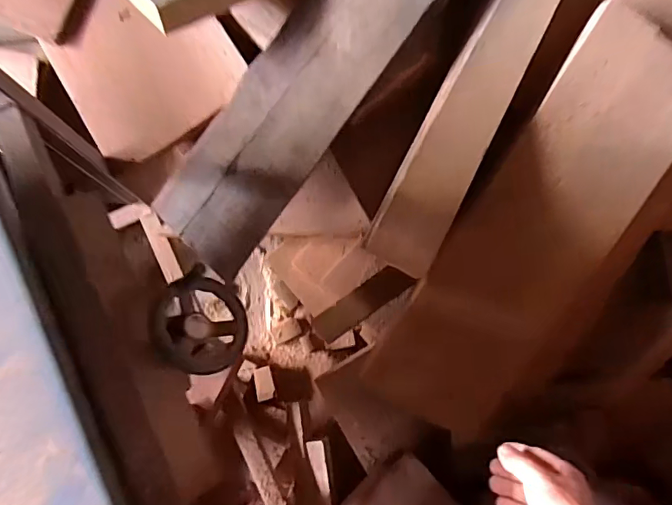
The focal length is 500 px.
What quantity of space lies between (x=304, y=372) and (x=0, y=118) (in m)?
0.78

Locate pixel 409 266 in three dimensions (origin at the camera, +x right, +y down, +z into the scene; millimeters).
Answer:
(117, 23, 794)

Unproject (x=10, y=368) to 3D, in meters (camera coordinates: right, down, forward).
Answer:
(-0.298, 0.106, 0.455)

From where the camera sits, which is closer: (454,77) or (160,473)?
(160,473)

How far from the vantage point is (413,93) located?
31.37 inches

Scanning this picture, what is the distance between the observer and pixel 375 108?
78.3 centimetres

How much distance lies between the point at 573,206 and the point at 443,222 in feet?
0.78

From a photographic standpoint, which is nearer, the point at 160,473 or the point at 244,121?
the point at 160,473

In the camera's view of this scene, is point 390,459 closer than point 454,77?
No

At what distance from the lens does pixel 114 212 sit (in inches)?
43.85

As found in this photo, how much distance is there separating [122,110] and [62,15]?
0.24 meters

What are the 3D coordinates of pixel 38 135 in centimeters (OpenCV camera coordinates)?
(-39.8, -15.7, 66.4)

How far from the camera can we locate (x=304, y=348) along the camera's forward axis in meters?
1.16

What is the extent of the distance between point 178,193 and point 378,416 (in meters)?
0.60

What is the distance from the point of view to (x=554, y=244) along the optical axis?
834 millimetres

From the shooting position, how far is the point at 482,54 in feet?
2.56

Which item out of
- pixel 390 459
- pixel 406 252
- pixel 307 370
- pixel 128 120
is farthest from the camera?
pixel 307 370

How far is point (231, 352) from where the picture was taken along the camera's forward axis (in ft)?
1.99

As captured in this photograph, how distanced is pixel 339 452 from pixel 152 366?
1.955 ft

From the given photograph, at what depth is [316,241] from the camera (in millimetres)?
1049

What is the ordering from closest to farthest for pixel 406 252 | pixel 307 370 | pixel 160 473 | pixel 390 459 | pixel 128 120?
pixel 160 473, pixel 406 252, pixel 128 120, pixel 390 459, pixel 307 370

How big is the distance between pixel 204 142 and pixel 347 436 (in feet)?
2.12

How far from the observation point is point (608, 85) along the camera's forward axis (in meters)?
0.78
